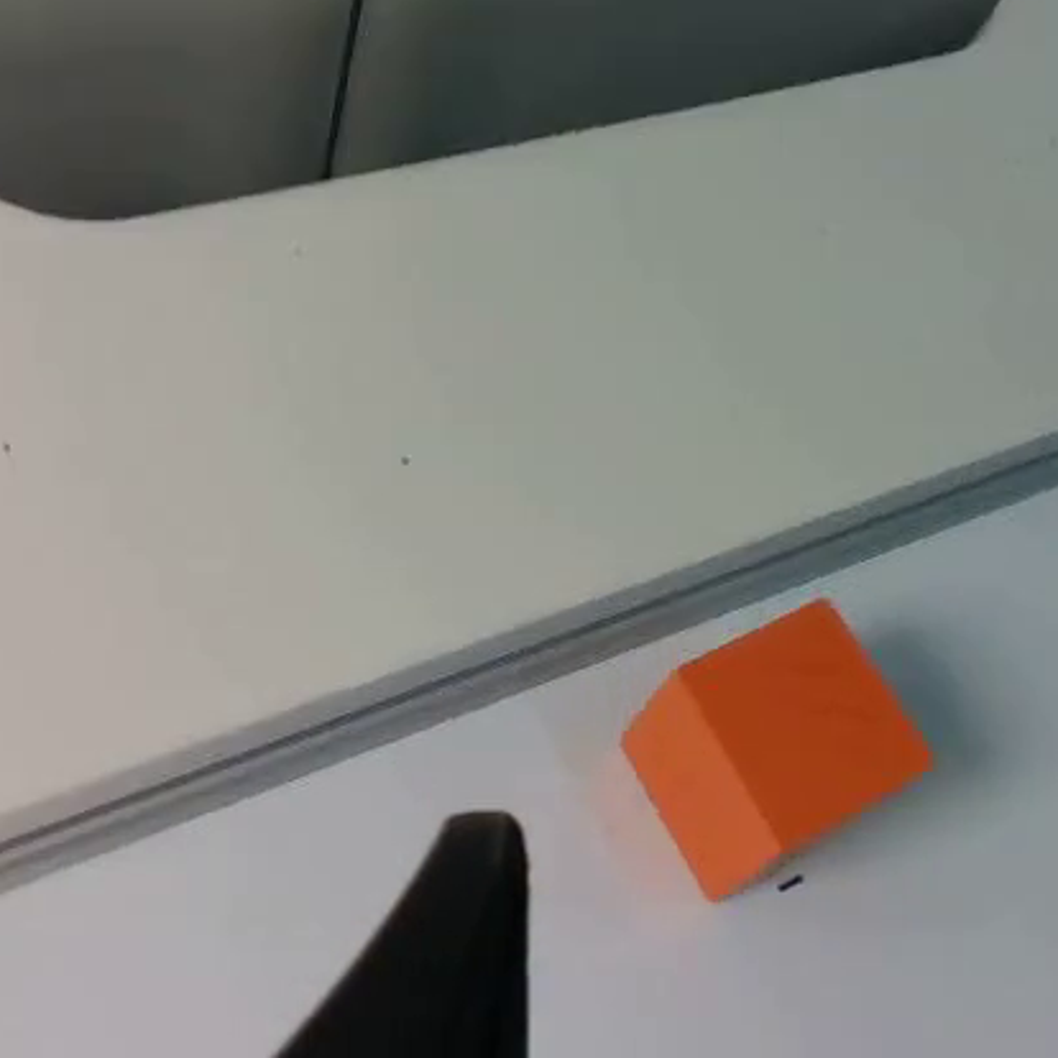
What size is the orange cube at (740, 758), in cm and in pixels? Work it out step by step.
Actual size: about 6.9 cm
Edge pixels: (658, 811), (879, 672)
Size in pixels = sqrt((879 - 658)^2 + (811 - 672)^2) = 261 px
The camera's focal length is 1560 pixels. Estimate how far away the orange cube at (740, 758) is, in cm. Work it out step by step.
Distance from the camera = focal length * actual size / size in pixels = 1560 * 6.9 / 261 = 41.2 cm
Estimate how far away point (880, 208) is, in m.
0.566
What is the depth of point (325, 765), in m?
0.401
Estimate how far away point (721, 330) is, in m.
0.518
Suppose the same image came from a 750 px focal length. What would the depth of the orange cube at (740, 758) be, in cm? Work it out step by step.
Distance from the camera = focal length * actual size / size in pixels = 750 * 6.9 / 261 = 19.8 cm
